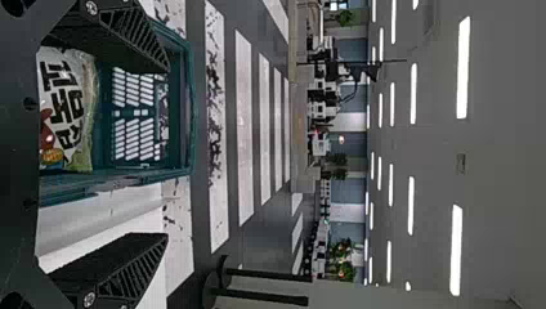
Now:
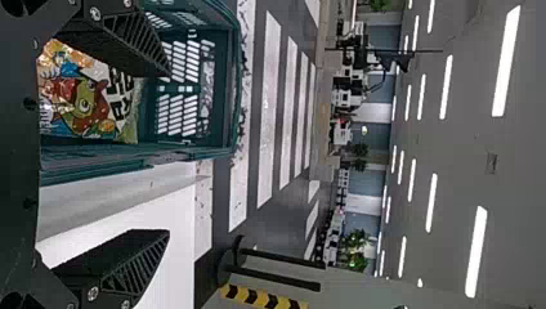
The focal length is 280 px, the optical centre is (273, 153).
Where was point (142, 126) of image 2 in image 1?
[97, 153]
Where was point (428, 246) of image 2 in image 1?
[412, 249]
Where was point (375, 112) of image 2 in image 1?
[350, 121]
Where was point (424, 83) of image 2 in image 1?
[393, 91]
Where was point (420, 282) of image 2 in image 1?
[408, 285]
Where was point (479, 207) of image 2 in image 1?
[455, 206]
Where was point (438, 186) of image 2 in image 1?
[416, 189]
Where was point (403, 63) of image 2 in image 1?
[372, 73]
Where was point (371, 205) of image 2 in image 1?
[355, 213]
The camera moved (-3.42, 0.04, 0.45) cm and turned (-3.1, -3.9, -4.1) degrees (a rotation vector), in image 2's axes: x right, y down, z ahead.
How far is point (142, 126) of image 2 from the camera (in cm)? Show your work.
Match in image 1: (97, 153)
Lens distortion: small
Corrected for the turn = (97, 153) rotated by (3.1, 3.9, 4.1) degrees = (123, 127)
Shift in x = 123 − 142 = -19 px
Pixels from centre = 123 − 273 = -150 px
Depth = (focal length × move right − pixels from centre × move ahead) / shift = (280 × (-3.42) − (-150) × 0.45) / (-19) = (-957.6 − (-67.5)) / (-19) = -890.1 / (-19) = 46.8 cm
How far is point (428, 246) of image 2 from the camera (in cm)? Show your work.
Match in image 1: (412, 249)
Lens distortion: small
Corrected for the turn = (412, 249) rotated by (3.1, 3.9, 4.1) degrees = (427, 246)
Shift in x = 427 − 428 = -1 px, too small to triangulate
Depth by eye ≈ 573.7 cm
